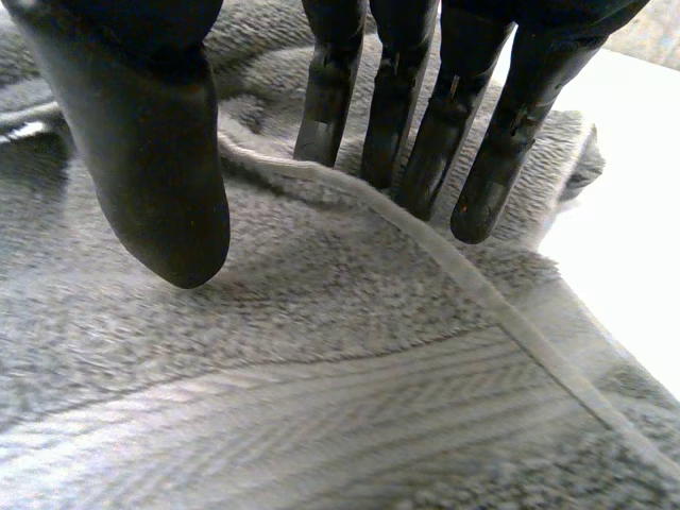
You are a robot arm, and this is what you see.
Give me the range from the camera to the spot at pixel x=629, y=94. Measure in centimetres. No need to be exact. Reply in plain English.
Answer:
The z-distance from the camera to the spot at pixel x=629, y=94 is 43 cm.
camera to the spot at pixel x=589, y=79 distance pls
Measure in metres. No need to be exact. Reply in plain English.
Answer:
In camera coordinates, the spot at pixel x=589, y=79 has a depth of 0.45 m.
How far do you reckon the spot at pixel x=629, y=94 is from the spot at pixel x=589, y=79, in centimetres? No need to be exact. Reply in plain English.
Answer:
Taking depth into account, the spot at pixel x=629, y=94 and the spot at pixel x=589, y=79 are 5 cm apart.
